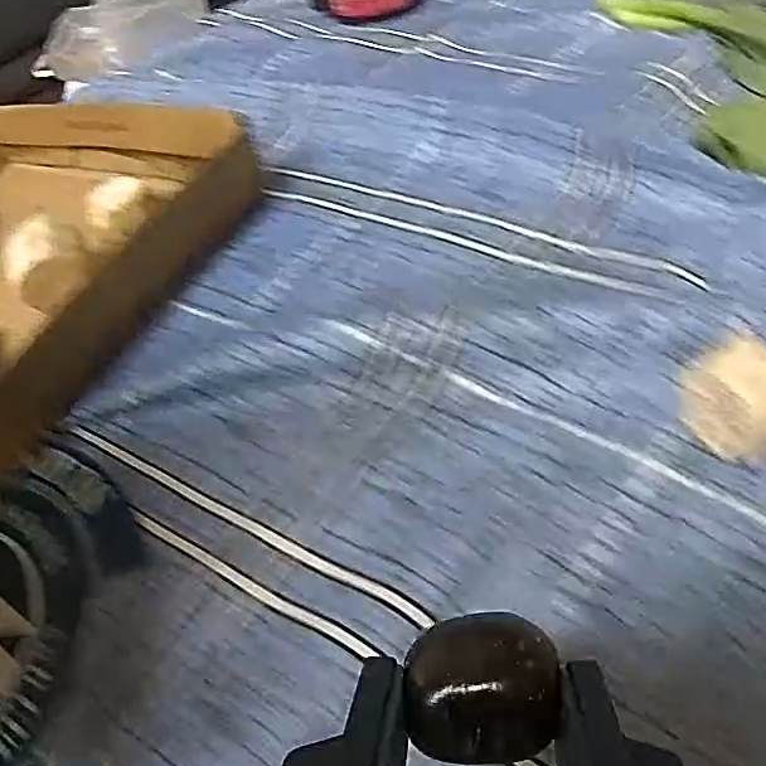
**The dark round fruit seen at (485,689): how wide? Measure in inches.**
I'd say 0.9 in.

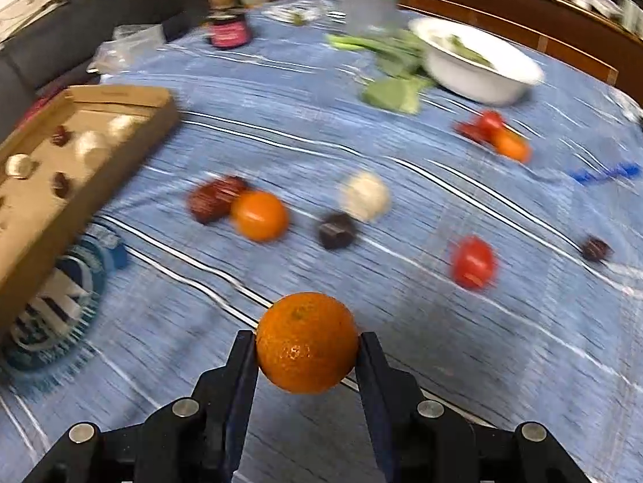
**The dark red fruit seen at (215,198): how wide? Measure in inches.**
I'd say 1.1 in.

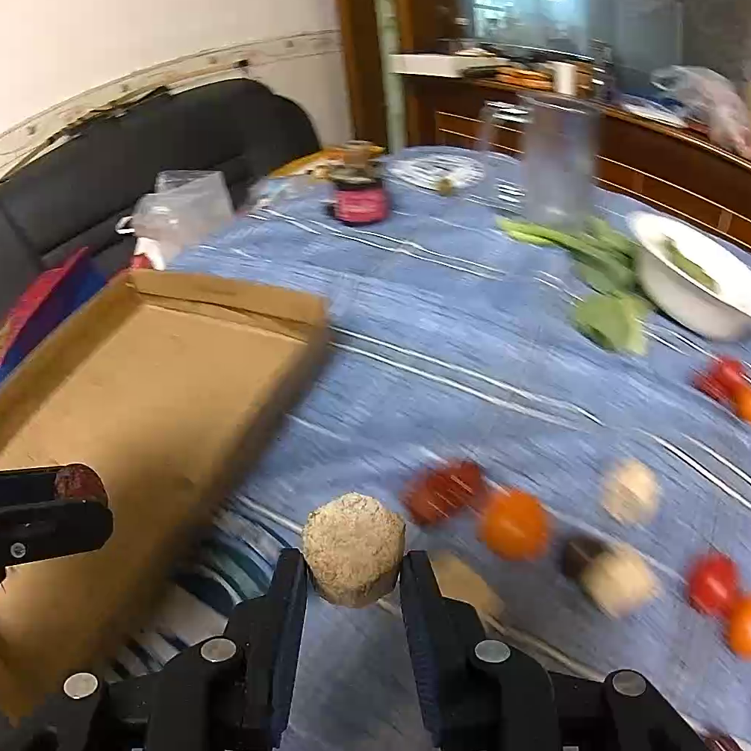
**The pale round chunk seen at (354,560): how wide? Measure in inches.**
I'd say 1.1 in.

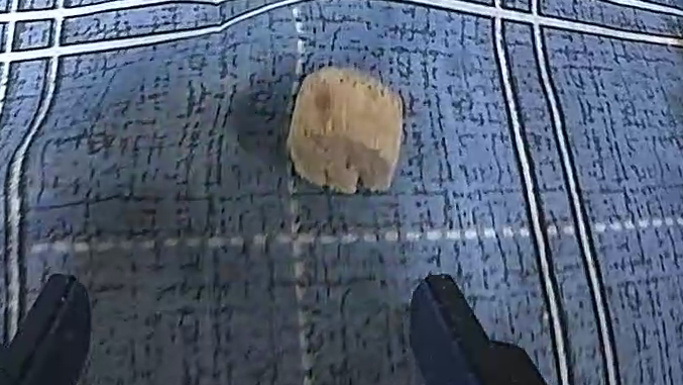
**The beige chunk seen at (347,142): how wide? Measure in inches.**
I'd say 1.1 in.

